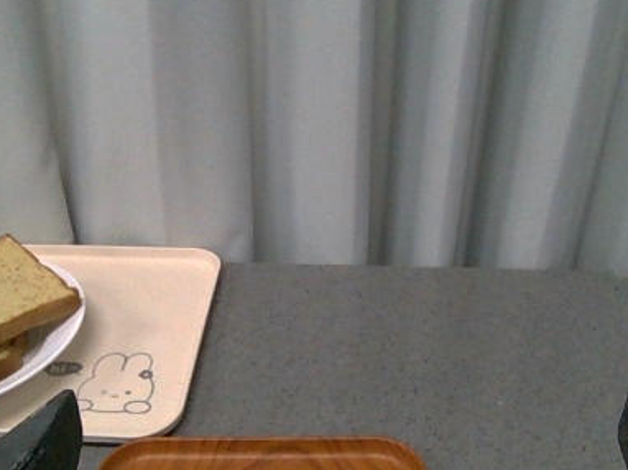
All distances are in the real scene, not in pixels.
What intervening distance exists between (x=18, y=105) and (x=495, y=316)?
479mm

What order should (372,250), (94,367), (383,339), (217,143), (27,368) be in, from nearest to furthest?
(27,368)
(94,367)
(383,339)
(217,143)
(372,250)

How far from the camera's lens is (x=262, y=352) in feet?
1.825

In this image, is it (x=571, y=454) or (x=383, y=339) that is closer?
(x=571, y=454)

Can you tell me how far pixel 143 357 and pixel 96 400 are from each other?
5.9cm

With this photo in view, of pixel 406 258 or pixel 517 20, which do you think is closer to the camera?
pixel 517 20

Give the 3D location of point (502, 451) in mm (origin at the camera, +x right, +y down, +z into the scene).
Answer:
(132, 152, 461)

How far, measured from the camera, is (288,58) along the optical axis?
59.4 cm

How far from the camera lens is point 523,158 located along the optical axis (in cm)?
64.2

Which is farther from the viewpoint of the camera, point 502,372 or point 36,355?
point 502,372

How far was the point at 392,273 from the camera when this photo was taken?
680mm

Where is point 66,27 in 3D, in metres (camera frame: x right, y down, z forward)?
(-0.218, -0.183, 0.571)

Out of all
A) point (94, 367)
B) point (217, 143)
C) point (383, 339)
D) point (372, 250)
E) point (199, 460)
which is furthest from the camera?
point (372, 250)

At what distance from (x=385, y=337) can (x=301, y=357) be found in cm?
7.9

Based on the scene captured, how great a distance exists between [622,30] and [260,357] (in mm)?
432

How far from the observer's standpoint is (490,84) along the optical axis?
628 millimetres

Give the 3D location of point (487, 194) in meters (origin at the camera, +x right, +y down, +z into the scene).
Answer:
(0.175, -0.040, 0.676)

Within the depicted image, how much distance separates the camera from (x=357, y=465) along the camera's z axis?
0.441 meters

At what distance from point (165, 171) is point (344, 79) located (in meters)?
0.187

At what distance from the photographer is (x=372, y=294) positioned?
25.37 inches

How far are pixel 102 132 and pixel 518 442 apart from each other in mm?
445

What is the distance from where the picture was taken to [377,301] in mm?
632

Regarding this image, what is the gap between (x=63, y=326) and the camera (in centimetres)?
51.8
